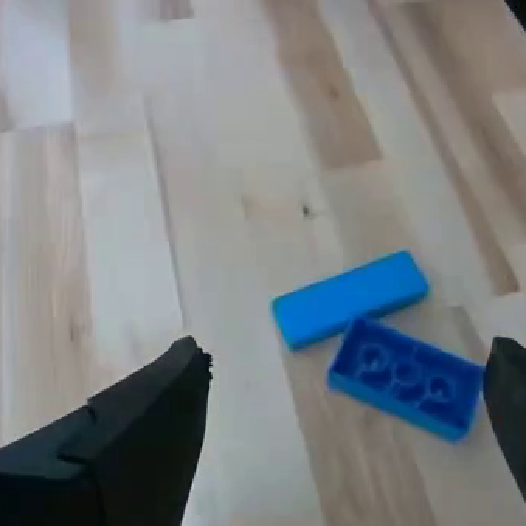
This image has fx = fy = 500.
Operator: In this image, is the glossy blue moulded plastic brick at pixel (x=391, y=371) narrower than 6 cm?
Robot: yes
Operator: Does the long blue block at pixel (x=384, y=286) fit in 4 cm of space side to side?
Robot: yes
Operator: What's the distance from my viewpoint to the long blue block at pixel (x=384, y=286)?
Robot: ~24.9 cm
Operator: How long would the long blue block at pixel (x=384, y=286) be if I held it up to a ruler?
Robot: ~7.7 cm
